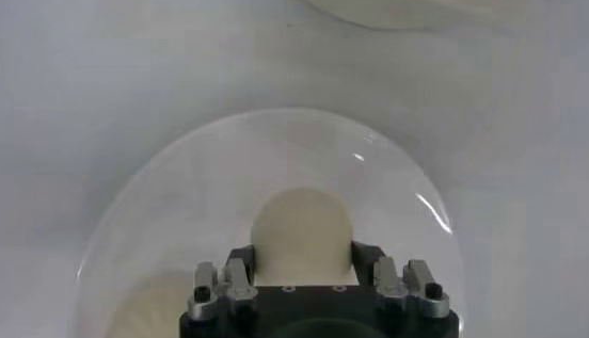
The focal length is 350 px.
What's the z-distance of pixel (x=426, y=41) from the camera? Round it. Say it as you would aloud. twelve inches
What is the distance between the camera and pixel (x=415, y=92)? Round it. Say it as you would aloud. twelve inches
which of the plate at (x=159, y=195) and pixel (x=344, y=33) does the camera see from farther away pixel (x=344, y=33)
How far is pixel (x=175, y=181) from me, looking through this camera? Round it. Say it as you would aloud. ten inches
Check whether pixel (x=319, y=250) lies at a greater depth than pixel (x=329, y=325). yes
How far away does pixel (x=154, y=228) sit from the point where this was shot? Round it. Say it as you would aloud. ten inches
